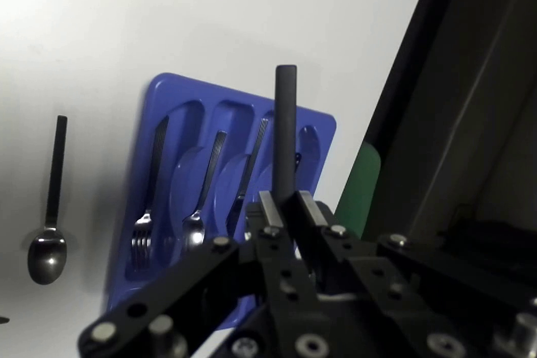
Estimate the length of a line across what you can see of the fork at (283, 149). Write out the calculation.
True size ≈ 6.3 cm
Opposite edges: (283, 203), (285, 65)
Size in pixels = √((285 - 283)² + (203 - 65)²) = 138 px
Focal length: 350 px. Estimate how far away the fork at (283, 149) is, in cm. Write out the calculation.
Depth = focal length × true size / size in pixels = 350 × 6.3 / 138 = 16.0 cm
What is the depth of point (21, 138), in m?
0.354
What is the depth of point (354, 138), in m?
0.601
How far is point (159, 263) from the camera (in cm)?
48.2
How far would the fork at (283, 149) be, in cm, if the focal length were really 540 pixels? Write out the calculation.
Depth = focal length × true size / size in pixels = 540 × 6.3 / 138 = 24.7 cm
